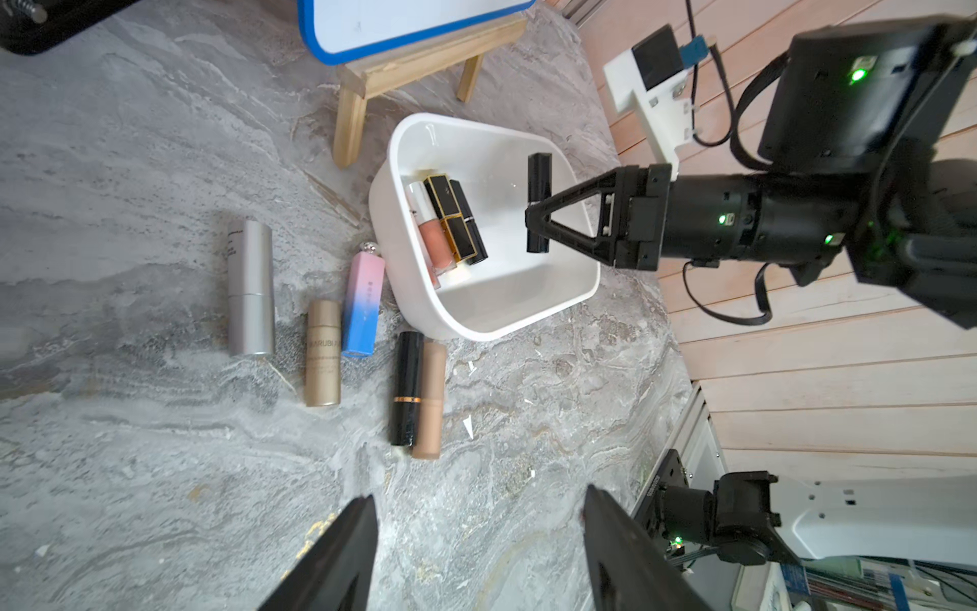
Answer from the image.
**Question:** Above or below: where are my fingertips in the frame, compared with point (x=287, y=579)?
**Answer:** above

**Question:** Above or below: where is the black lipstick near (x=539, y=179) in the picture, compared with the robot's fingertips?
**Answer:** above

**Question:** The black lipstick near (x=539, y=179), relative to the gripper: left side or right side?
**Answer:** right

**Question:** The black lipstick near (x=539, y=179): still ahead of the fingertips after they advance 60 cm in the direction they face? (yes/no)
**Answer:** no

